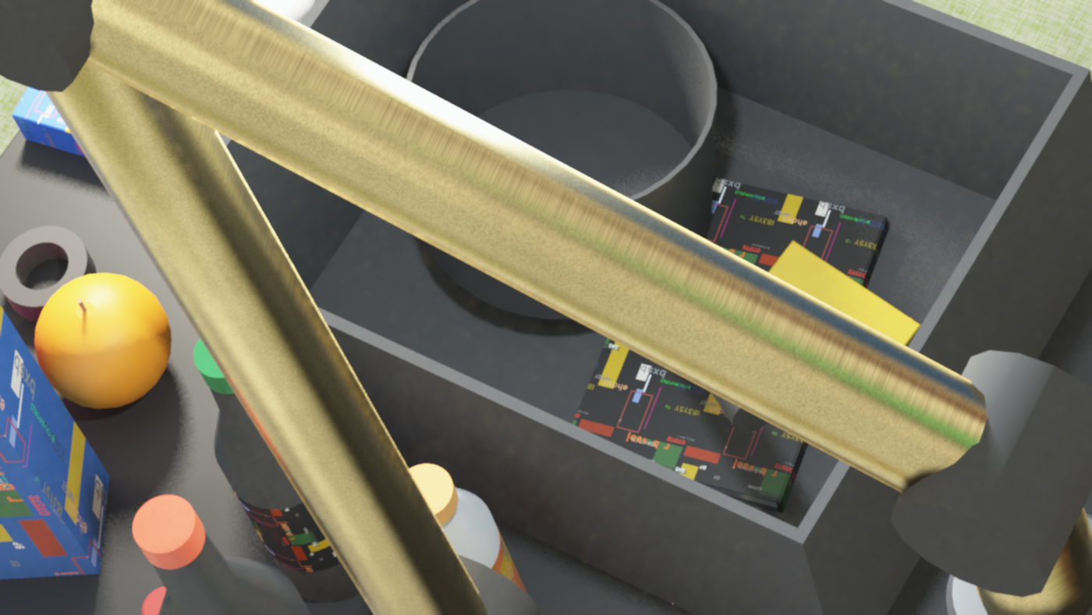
How far into the scene is point (509, 183), counting from the camera, in m? Leave out the unit.
=> 1.30
Of point (553, 457) and point (306, 366), which one is farther from the camera?
=> point (553, 457)
Let me know the depth of point (607, 229). [m] Leave out the unit.
=> 1.31
How far off is point (985, 534) from point (576, 485), in m? Leave out the unit.
=> 0.58
